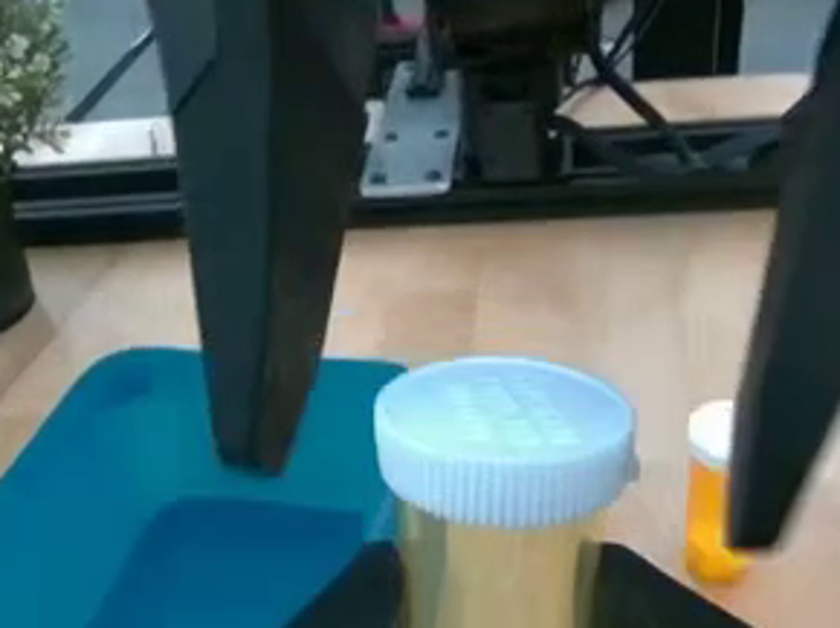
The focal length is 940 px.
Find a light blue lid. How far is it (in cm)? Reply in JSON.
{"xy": [502, 429], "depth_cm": 8.8}
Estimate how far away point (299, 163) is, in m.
0.10
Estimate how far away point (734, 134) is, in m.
0.51
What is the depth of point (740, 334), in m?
0.42
